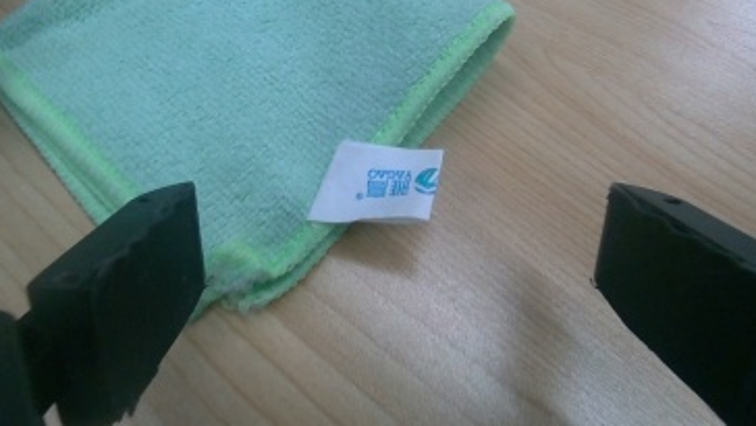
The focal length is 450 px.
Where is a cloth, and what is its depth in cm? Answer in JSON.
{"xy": [225, 46], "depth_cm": 14.9}
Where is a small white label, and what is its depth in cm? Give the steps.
Position in the image: (379, 185)
Edge pixels: (322, 181), (437, 181)
Size in pixels = 437 − 322 = 115 px
Real size ≈ 3.0 cm
Distance from the camera = focal length × real size ÷ size in pixels = 450 × 3.0 ÷ 115 = 11.7 cm
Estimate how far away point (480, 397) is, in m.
0.105
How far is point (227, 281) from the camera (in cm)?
11.4
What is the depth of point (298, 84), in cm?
14.0
